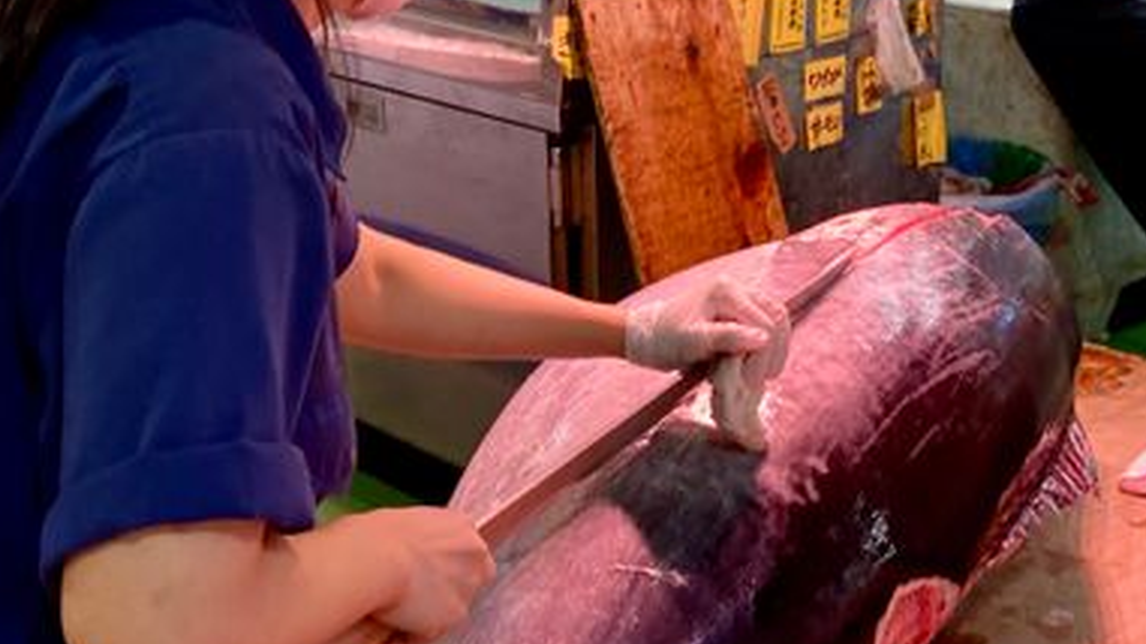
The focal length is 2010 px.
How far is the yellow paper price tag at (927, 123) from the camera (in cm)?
443.4
